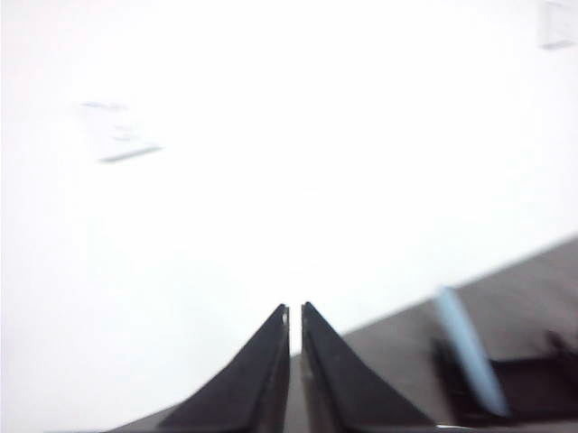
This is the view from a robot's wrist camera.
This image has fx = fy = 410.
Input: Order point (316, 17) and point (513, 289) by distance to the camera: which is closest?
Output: Point (316, 17)
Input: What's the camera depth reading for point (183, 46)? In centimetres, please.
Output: About 66.0 centimeters
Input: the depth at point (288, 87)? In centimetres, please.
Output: About 73.5 centimeters
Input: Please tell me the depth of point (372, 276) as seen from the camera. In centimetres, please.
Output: About 86.8 centimeters
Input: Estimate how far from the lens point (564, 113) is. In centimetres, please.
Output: About 93.7 centimeters
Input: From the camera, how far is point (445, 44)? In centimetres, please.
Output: About 81.8 centimeters
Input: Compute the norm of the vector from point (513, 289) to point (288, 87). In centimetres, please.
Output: About 70.0 centimeters
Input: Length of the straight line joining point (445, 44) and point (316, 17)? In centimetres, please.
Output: About 27.5 centimeters
